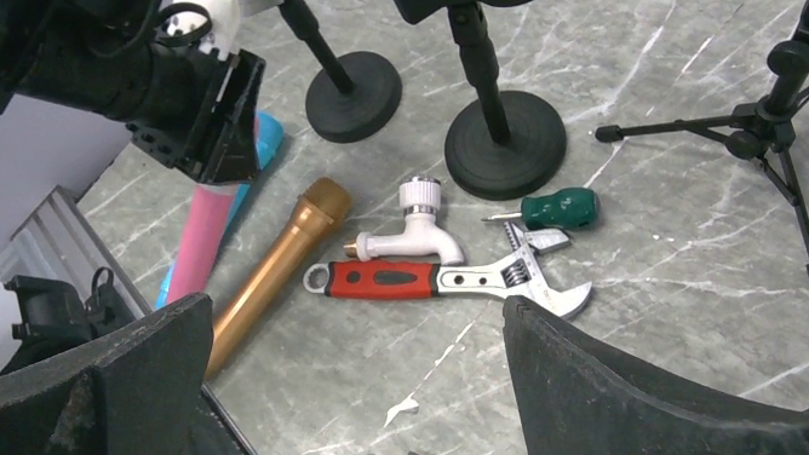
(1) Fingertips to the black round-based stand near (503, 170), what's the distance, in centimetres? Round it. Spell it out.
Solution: thirty-five centimetres
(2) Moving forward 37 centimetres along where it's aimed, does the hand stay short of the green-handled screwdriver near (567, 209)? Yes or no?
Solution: no
